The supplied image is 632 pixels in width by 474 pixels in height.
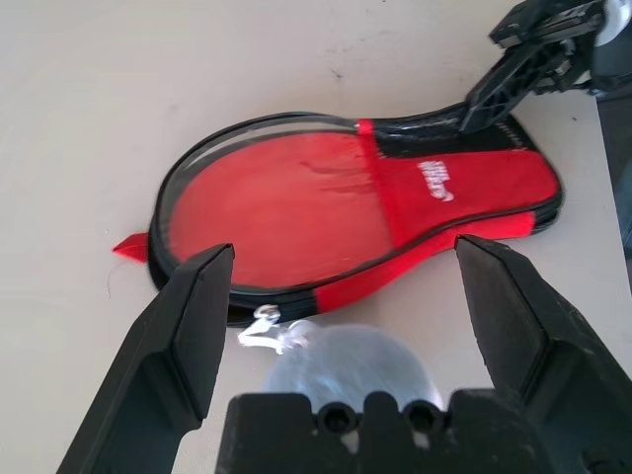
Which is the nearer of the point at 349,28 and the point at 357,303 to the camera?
the point at 357,303

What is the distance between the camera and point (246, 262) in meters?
0.252

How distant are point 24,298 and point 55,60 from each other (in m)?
0.330

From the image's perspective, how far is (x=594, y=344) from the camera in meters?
0.070

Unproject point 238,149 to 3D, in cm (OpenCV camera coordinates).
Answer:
(-6.4, -7.3, 31.6)

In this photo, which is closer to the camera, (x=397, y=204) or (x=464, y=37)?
(x=397, y=204)

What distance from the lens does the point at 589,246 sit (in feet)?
0.834

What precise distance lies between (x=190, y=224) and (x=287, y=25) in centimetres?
32.9

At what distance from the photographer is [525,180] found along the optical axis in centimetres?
26.6

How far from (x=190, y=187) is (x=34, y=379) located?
15.3 centimetres

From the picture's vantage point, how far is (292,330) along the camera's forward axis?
226mm

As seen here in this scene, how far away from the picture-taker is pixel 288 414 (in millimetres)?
61

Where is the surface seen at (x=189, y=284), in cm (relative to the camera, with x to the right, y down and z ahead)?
(-3.1, 1.1, 9.4)

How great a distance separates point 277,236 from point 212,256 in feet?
0.503

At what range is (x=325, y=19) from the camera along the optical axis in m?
0.477

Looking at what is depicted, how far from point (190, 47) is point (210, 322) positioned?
0.444 m

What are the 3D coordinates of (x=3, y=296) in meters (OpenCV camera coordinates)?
(-0.207, 0.037, 0.255)

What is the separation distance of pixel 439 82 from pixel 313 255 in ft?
0.798

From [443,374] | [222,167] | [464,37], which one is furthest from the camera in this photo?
[464,37]

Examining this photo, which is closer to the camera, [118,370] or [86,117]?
[118,370]

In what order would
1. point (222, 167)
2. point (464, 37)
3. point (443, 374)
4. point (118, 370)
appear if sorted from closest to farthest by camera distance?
1. point (118, 370)
2. point (443, 374)
3. point (222, 167)
4. point (464, 37)

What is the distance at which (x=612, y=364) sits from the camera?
0.066 meters

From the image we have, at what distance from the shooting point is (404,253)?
24.1cm
